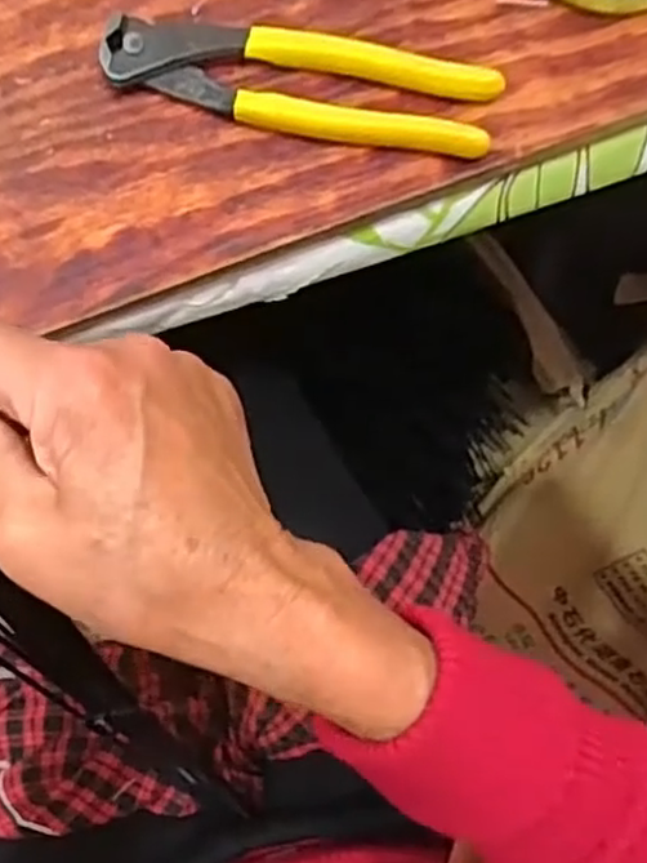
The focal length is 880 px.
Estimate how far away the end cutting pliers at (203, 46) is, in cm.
37.2
